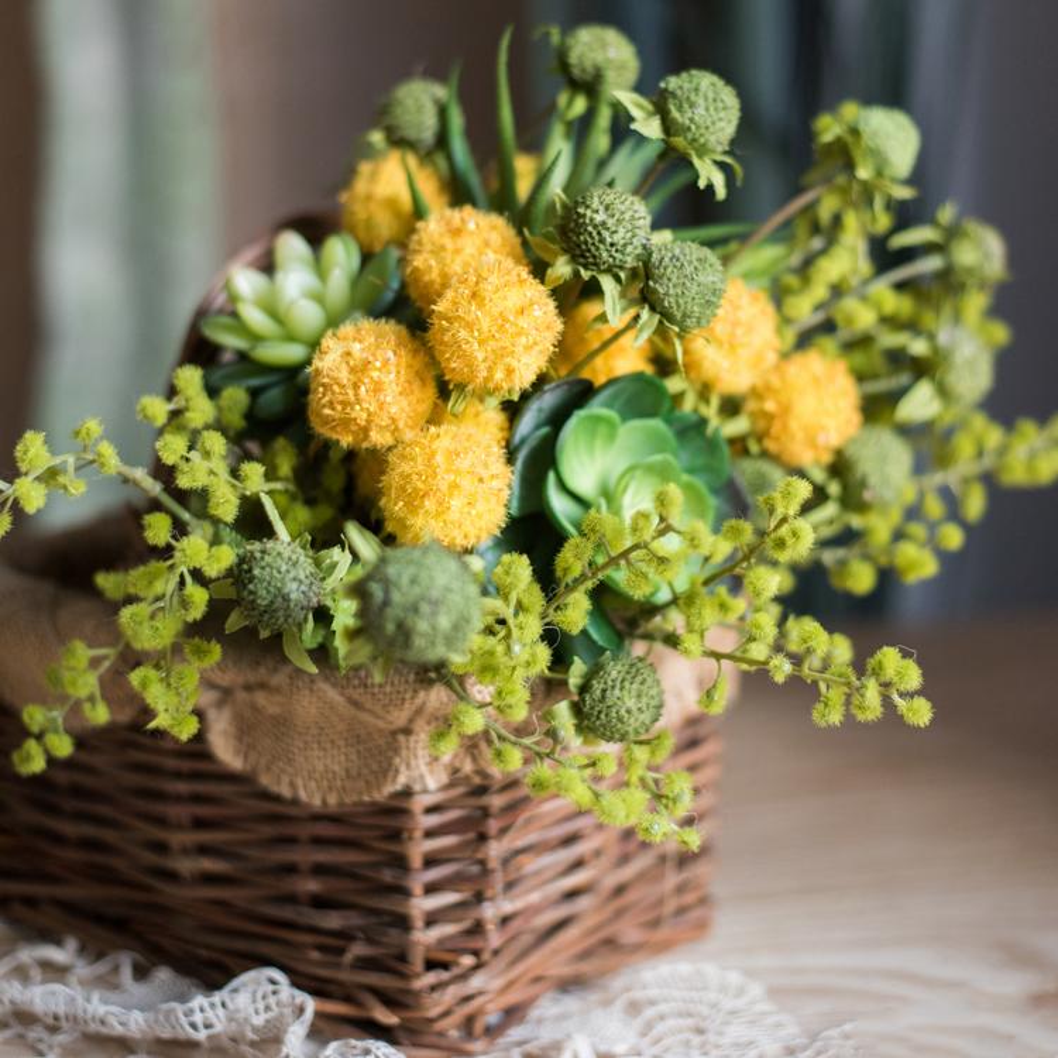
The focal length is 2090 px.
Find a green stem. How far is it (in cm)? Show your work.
Pixel: (779, 219)
Edges: (725, 263), (828, 181)
Span in pixels = √((828 - 725)² + (263 - 181)²) = 132 px
True span ≈ 3.4 cm
Depth = focal length × true span / span in pixels = 2090 × 3.4 / 132 = 53.8 cm
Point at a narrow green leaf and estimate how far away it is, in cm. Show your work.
Pixel: (505, 129)
Edges: (504, 30), (509, 216)
Span in pixels = √((509 - 504)² + (216 - 30)²) = 186 px
True span ≈ 4.8 cm
Depth = focal length × true span / span in pixels = 2090 × 4.8 / 186 = 53.9 cm
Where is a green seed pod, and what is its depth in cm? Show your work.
Pixel: (421, 604)
Edges: (368, 573), (471, 635)
Span in pixels = √((471 - 368)² + (635 - 573)²) = 120 px
True span ≈ 2.5 cm
Depth = focal length × true span / span in pixels = 2090 × 2.5 / 120 = 43.5 cm
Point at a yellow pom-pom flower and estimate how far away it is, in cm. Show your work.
Pixel: (494, 329)
Edges: (466, 387), (525, 268)
Span in pixels = √((525 - 466)² + (387 - 268)²) = 133 px
True span ≈ 3.0 cm
Depth = focal length × true span / span in pixels = 2090 × 3.0 / 133 = 47.1 cm
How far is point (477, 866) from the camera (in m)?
0.513
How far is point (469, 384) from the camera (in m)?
0.479
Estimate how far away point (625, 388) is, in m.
0.500
